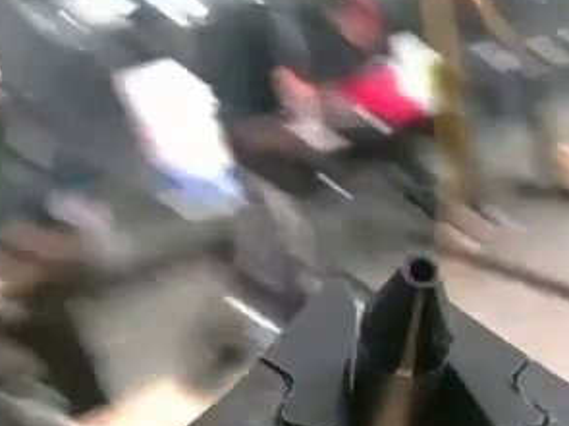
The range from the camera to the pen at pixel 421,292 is 0.2 ft.
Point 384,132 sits 11.2 ft from the camera.
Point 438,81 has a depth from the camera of 11.3 ft.
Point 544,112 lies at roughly 11.9 ft from the camera.
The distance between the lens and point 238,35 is 10.6 ft.
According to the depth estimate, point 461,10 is 11.4 ft from the camera.
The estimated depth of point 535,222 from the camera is 10.2 ft.
